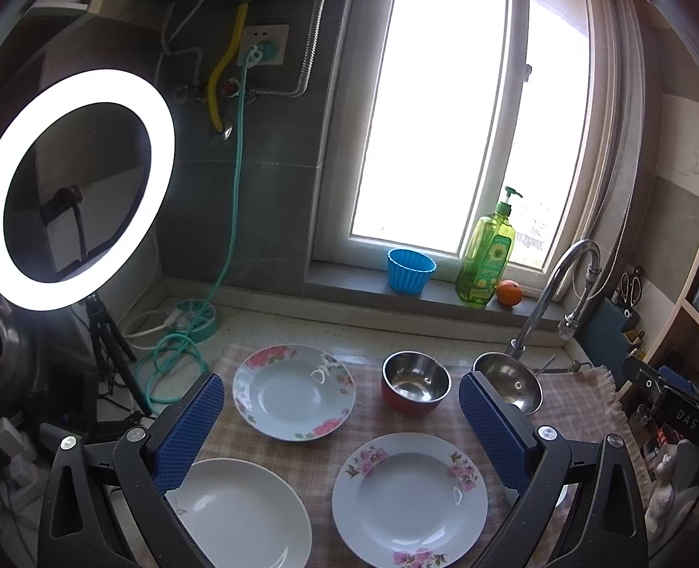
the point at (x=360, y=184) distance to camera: 24.3 in.
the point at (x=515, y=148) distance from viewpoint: 22.9 in.
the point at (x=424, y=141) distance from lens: 22.7 in.
